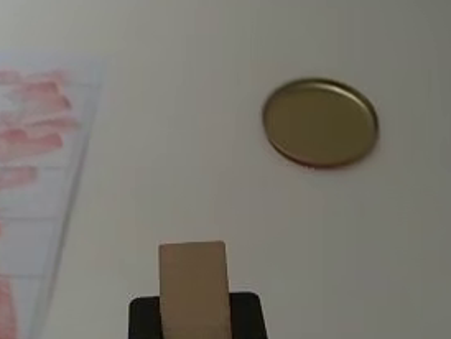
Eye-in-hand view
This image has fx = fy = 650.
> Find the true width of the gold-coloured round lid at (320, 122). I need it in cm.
6.4 cm.
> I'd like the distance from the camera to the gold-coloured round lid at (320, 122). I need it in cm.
36.5 cm.
